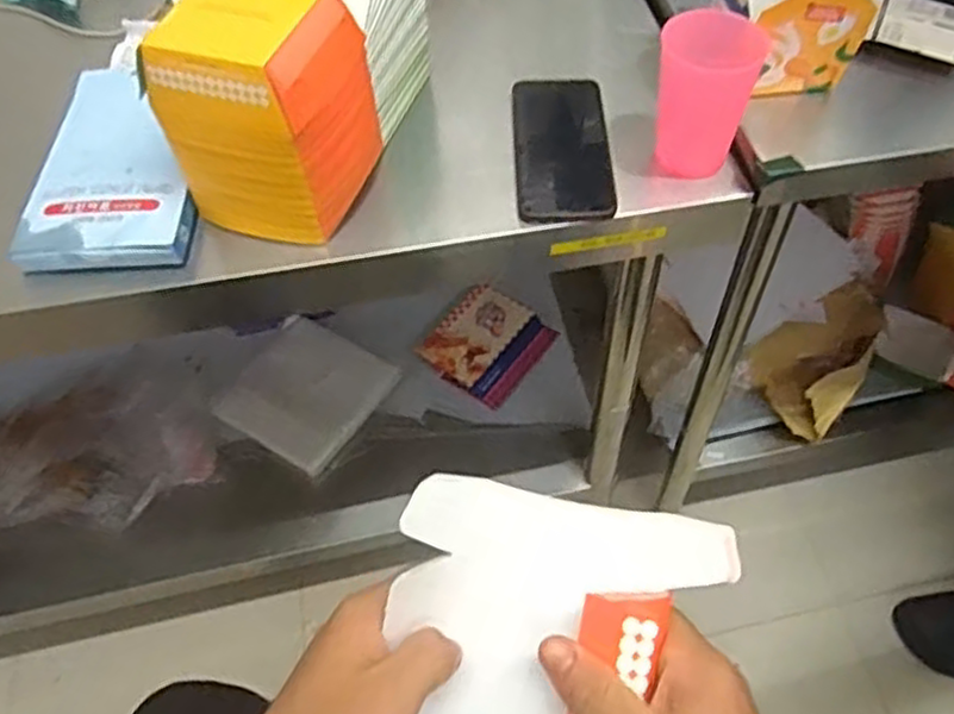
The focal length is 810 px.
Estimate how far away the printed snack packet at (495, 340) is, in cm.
128.2
